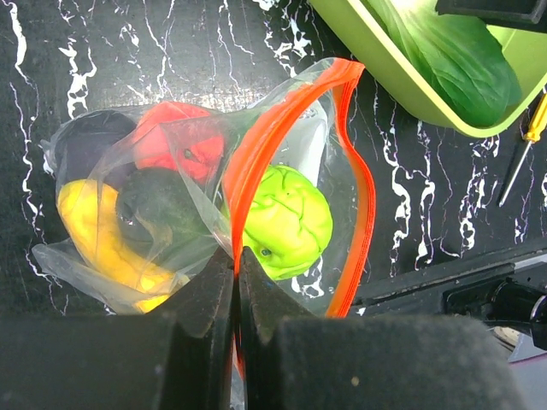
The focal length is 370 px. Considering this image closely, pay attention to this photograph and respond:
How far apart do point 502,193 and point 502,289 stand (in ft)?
0.423

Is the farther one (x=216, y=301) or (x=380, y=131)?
(x=380, y=131)

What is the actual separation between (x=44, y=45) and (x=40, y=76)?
1.01 inches

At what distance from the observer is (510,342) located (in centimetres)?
56.1

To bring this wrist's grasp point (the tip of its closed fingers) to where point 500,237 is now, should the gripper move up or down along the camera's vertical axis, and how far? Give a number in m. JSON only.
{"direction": "down", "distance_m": 0.026}

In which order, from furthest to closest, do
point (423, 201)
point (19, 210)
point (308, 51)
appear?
point (423, 201)
point (308, 51)
point (19, 210)

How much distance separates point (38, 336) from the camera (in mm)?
30

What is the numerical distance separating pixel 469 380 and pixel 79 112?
1.135 ft

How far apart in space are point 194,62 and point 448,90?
0.261 m

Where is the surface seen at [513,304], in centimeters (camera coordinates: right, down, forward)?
(30.8, 12.9, 49.9)

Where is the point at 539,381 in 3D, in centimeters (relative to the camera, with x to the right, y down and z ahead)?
(40.8, 27.2, 59.8)

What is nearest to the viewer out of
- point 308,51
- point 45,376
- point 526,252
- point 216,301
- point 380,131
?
point 45,376

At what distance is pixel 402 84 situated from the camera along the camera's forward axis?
37.6 cm

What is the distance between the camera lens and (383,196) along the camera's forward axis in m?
0.446

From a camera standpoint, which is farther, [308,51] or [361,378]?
[308,51]

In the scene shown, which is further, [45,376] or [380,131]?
[380,131]

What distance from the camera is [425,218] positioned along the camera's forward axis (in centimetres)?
47.6

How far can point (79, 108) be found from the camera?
30.8cm

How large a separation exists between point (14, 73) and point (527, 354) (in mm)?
743

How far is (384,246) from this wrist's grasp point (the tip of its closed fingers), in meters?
0.342

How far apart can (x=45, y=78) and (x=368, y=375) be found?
353 millimetres

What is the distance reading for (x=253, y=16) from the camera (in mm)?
361

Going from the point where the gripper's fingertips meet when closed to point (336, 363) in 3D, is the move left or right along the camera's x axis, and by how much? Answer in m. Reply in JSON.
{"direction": "right", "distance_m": 0.021}

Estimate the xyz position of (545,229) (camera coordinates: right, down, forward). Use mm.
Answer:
(395, 36, 569)

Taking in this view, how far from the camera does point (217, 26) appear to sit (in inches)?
13.72

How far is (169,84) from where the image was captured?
337 mm

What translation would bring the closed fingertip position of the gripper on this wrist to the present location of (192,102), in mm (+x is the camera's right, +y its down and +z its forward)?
(-61, -117, 198)
